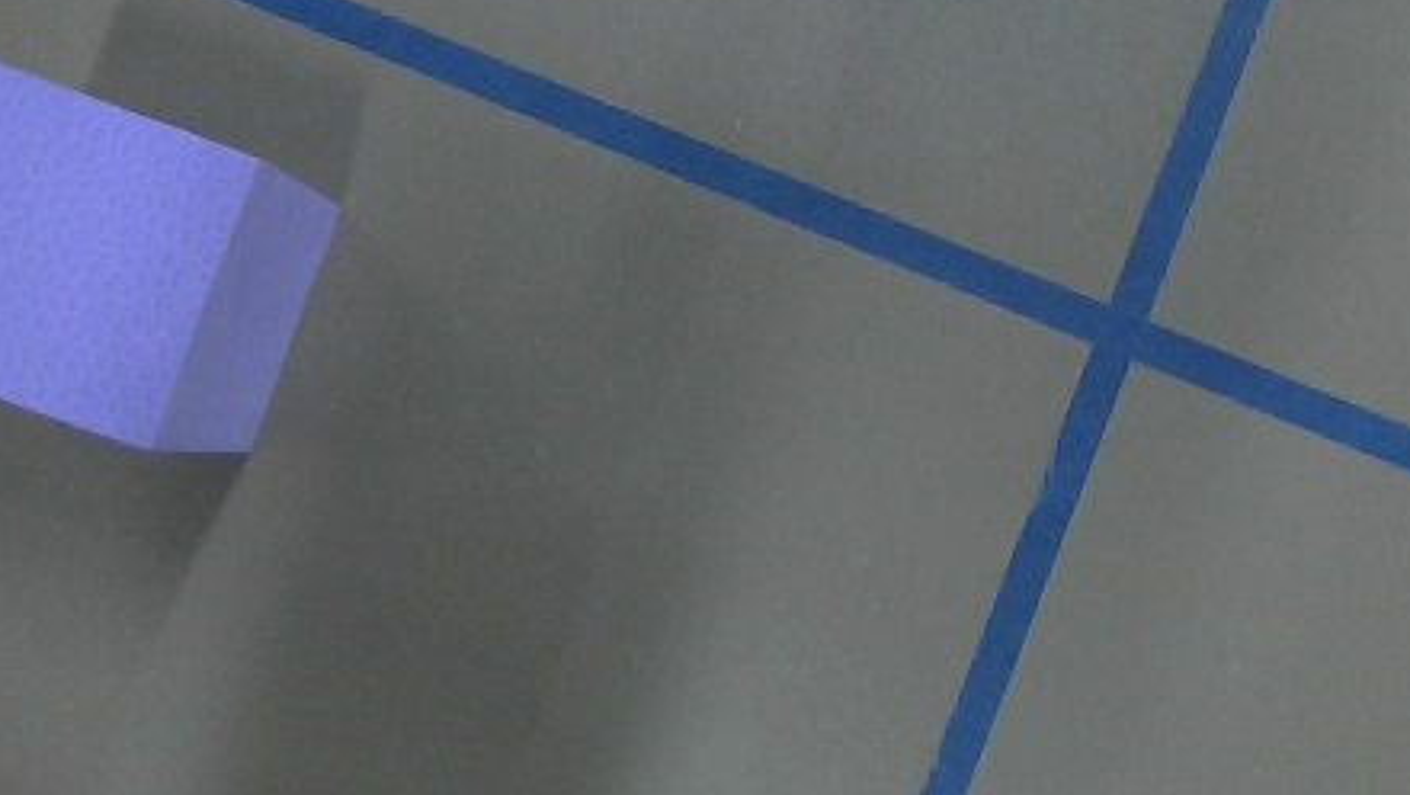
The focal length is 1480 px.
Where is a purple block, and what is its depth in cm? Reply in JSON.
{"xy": [104, 270], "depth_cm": 28.6}
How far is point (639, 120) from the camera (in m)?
0.353
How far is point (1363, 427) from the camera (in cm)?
35.5
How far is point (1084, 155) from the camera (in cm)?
35.6
